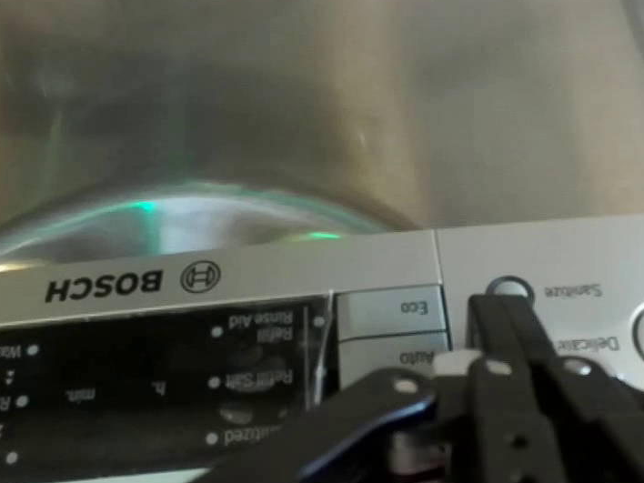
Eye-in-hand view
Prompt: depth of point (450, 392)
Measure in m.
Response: Depth: 0.124 metres.

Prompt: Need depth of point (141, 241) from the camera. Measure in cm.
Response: Around 23.8 centimetres.

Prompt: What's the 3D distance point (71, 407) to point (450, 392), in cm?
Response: Estimated: 10.9 centimetres.

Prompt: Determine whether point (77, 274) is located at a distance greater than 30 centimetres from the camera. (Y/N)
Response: N

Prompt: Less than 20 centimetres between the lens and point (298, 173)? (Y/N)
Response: N

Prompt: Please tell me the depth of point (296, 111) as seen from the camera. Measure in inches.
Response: Maybe 10.9 inches.

